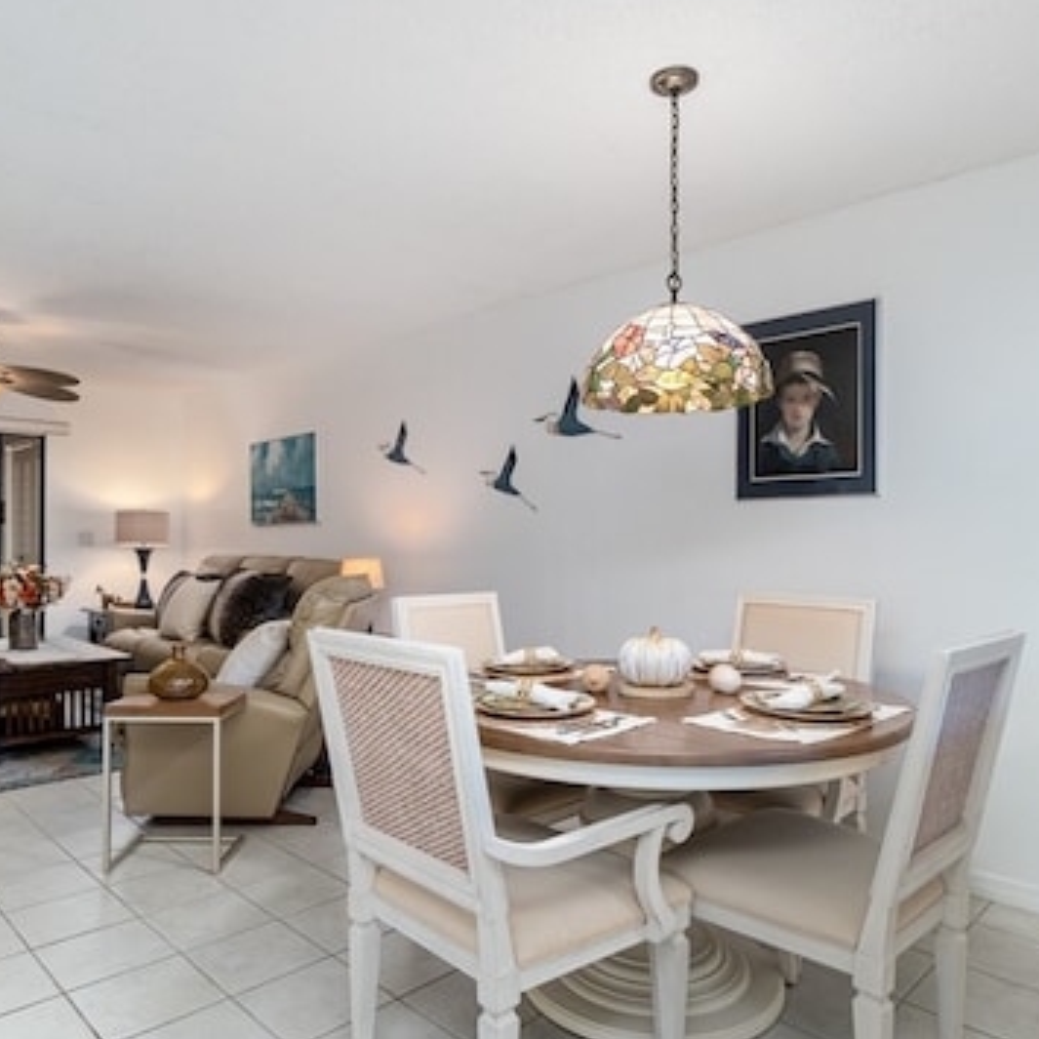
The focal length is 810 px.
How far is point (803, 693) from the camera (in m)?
1.920
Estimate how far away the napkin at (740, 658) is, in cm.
248.8
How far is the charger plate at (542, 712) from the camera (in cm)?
186.6
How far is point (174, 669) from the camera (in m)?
2.865
